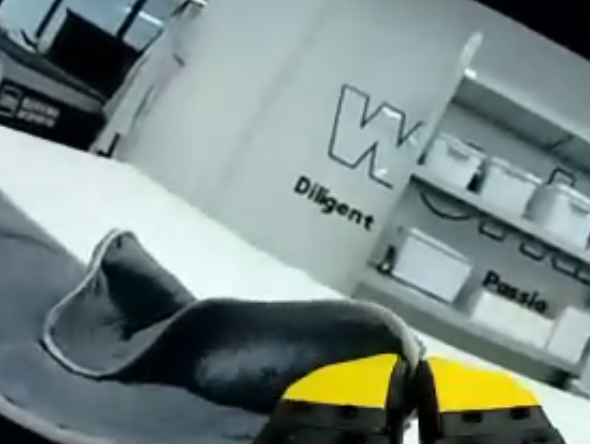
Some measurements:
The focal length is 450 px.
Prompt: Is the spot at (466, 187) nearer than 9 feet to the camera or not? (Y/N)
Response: Y.

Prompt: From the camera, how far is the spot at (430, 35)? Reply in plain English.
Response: Somewhere near 8.9 feet.

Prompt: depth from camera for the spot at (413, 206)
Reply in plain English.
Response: I'd estimate 8.8 feet.

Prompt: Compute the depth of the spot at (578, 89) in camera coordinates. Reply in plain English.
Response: 8.2 feet, roughly.

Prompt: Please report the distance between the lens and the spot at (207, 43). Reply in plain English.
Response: It's 9.0 feet away.

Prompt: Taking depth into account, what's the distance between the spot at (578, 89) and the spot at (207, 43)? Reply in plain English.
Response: Around 8.2 feet, point to point.

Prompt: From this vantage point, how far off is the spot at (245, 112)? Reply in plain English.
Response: 8.9 feet from the camera.

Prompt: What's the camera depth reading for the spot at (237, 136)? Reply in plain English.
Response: Roughly 8.9 feet.

